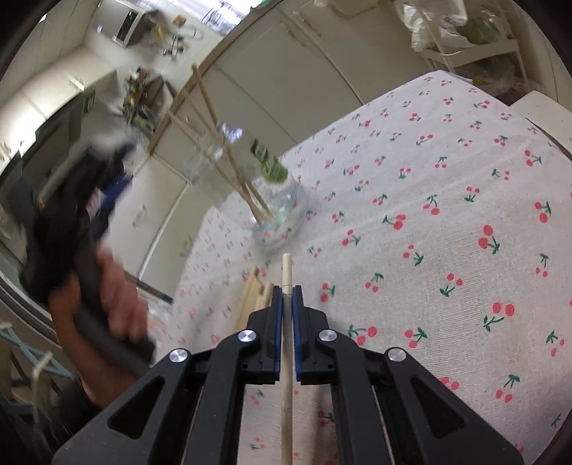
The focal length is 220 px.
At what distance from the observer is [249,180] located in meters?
0.194

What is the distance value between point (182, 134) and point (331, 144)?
110.4cm

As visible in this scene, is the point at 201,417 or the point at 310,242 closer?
the point at 201,417

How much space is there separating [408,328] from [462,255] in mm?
50

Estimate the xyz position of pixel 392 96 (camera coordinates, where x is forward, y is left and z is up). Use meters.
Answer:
(0.213, -0.134, 0.183)

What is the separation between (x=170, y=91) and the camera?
123.1 cm

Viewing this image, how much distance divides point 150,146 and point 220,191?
1.322m

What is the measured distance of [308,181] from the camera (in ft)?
0.813

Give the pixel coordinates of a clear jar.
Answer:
(275, 203)

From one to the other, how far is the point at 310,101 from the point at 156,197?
1008 mm

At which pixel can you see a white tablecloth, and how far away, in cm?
(447,186), 11.9 cm

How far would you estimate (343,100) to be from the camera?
762 mm

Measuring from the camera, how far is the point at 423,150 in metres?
0.148

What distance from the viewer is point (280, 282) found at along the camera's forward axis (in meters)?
0.188

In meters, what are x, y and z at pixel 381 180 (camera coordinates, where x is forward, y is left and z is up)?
(0.169, -0.079, 0.050)

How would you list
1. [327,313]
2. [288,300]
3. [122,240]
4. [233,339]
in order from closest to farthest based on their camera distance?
[233,339]
[288,300]
[327,313]
[122,240]

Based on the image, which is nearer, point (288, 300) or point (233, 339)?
point (233, 339)

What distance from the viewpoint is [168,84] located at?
3.910 feet

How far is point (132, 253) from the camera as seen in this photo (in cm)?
96.2
